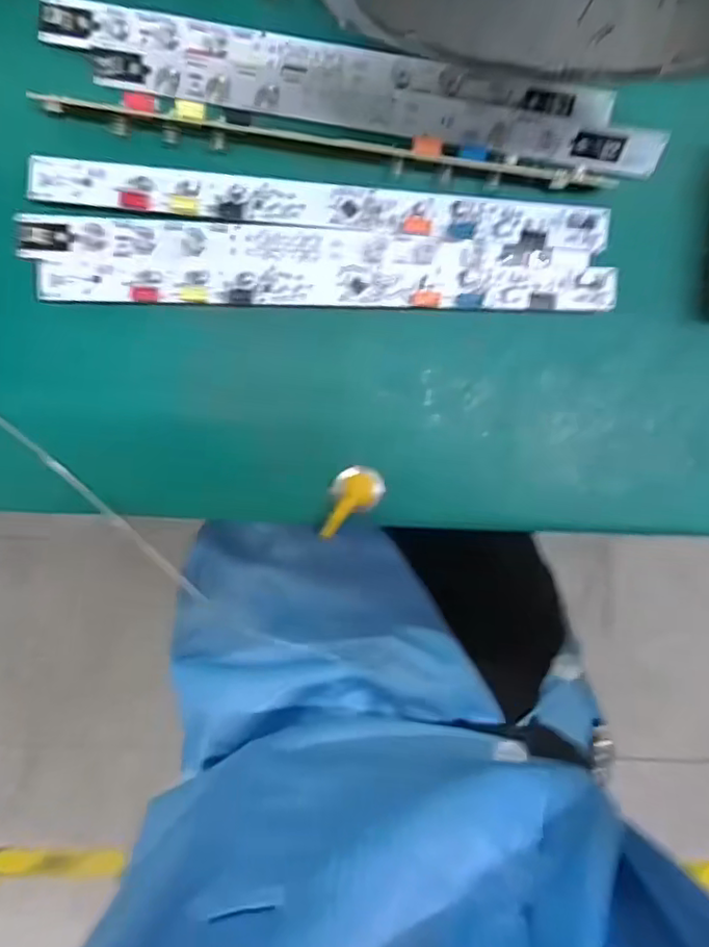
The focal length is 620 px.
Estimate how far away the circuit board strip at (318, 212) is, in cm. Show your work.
Edges: (28, 180), (608, 234)
Real size ~ 29.6 cm
Apparent size = sqrt((608 - 28)**2 + (234 - 180)**2) = 583 px
Distance from the camera = focal length * real size / apparent size = 620 * 29.6 / 583 = 31.5 cm
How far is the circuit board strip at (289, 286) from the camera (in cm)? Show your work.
Edges: (36, 282), (615, 289)
Real size ~ 29.7 cm
Apparent size = sqrt((615 - 36)**2 + (289 - 282)**2) = 579 px
Distance from the camera = focal length * real size / apparent size = 620 * 29.7 / 579 = 31.8 cm
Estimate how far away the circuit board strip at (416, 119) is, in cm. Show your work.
Edges: (95, 56), (663, 156)
Real size ~ 29.1 cm
Apparent size = sqrt((663 - 95)**2 + (156 - 56)**2) = 577 px
Distance from the camera = focal length * real size / apparent size = 620 * 29.1 / 577 = 31.3 cm
